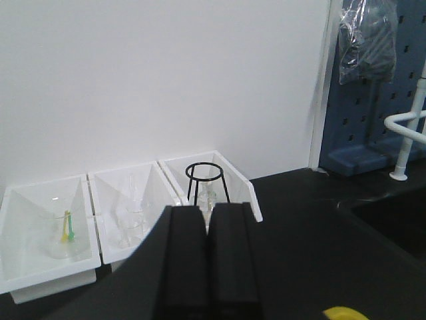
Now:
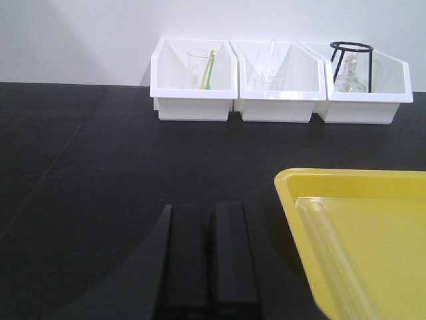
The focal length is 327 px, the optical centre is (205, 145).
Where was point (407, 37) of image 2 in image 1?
[251, 137]
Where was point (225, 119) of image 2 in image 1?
[94, 281]
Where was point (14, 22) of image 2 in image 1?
out of view
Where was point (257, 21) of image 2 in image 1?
[114, 151]
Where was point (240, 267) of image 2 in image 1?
on the gripper
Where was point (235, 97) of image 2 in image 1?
[99, 265]
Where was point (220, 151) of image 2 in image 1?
out of view
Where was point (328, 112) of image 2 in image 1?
hidden
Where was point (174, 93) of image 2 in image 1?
[27, 281]
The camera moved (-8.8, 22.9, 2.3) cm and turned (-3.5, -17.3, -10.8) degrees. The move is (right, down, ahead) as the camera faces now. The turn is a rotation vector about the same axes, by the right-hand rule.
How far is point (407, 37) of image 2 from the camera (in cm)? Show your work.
Same point in image 1: (251, 137)
Lens distortion: small
With the camera's turn undone = (251, 137) rotated by (3.5, 17.3, 10.8) degrees = (362, 135)
Shift in y = 135 - 37 = 98 px
Pixels from centre = 135 - 145 = -10 px
Depth = (focal length * move down - pixels from centre * move ahead) / shift = (327 * 22.9 - (-10) * 2.3) / 98 = (7488.3 - (-23)) / 98 = 7511.3 / 98 = 76.6 cm
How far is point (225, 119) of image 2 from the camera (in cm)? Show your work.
Same point in image 1: (94, 281)
Lens distortion: small
With the camera's turn undone = (94, 281) rotated by (3.5, 17.3, 10.8) degrees = (178, 238)
Shift in y = 238 - 119 = 119 px
Pixels from centre = 238 - 145 = 93 px
Depth = (focal length * move down - pixels from centre * move ahead) / shift = (327 * 22.9 - 93 * 2.3) / 119 = (7488.3 - 213.9) / 119 = 7274.4 / 119 = 61.1 cm
